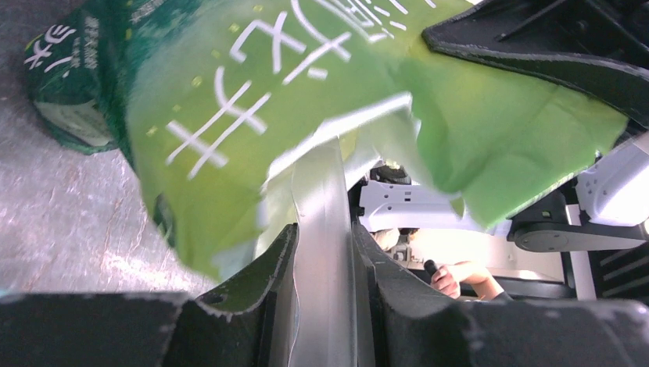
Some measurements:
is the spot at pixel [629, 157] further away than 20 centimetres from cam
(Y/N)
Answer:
Y
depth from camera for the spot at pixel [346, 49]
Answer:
about 14 centimetres
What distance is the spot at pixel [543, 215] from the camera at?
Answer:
about 40 centimetres
